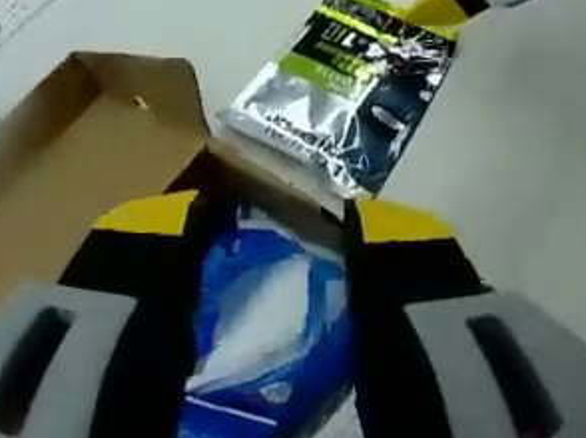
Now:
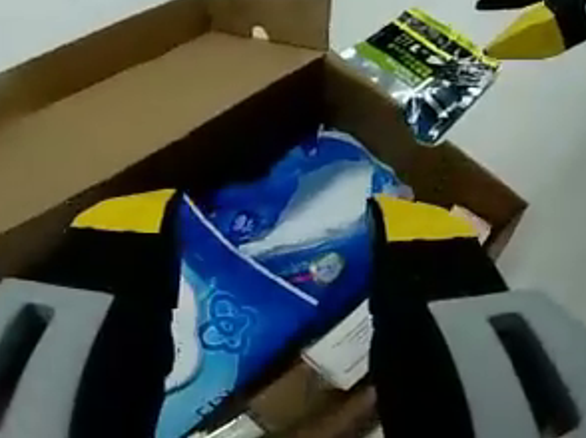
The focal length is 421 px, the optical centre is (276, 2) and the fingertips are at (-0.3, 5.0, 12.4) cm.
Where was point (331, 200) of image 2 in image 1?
[264, 312]
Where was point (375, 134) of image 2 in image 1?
[296, 218]
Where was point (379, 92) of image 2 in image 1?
[286, 169]
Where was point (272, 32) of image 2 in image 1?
[151, 105]
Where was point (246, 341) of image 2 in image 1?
out of view
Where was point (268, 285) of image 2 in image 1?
[220, 414]
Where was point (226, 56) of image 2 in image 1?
[118, 135]
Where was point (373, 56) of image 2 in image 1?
[299, 68]
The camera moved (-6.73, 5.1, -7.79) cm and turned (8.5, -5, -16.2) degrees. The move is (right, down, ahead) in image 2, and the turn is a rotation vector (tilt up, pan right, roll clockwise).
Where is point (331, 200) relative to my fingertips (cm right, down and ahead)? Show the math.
Same point in image 1: (264, 312)
Lens distortion: too large to triangulate
Depth ≈ 21.4 cm
Right of the camera ≈ 3.1 cm
Down from the camera ≈ 10.9 cm
From the fingertips = (right, down, depth) − fingertips = (3.1, 10.9, 21.4) − (-0.3, 5.0, 12.4) = (3.4, 5.9, 9.0) cm
Between the fingers? no
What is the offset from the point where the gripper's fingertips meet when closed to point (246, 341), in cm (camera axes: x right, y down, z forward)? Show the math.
Same point in image 1: out of view, so can't triangulate
Depth ≈ 15.4 cm
Right of the camera ≈ -1.5 cm
Down from the camera ≈ 16.3 cm
From the fingertips = (right, down, depth) − fingertips = (-1.5, 16.3, 15.4) − (-0.3, 5.0, 12.4) = (-1.2, 11.3, 3.0) cm
Between the fingers? no
